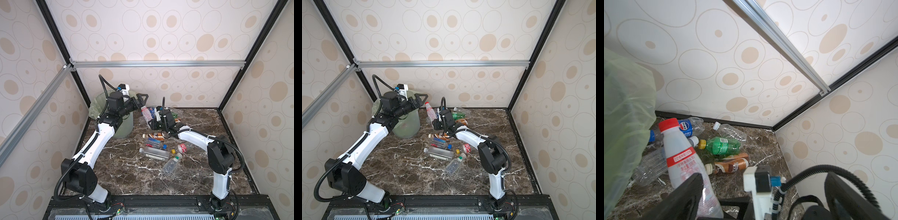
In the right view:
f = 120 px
fingers to the light green bag at pixel column 616, row 114 forward along the gripper's pointing direction - 0.053 m
the light green bag at pixel column 616, row 114 lateral side vs the fingertips - left
the light green bag at pixel column 616, row 114 vert. offset from the gripper axis, wrist cam - 0.027 m up
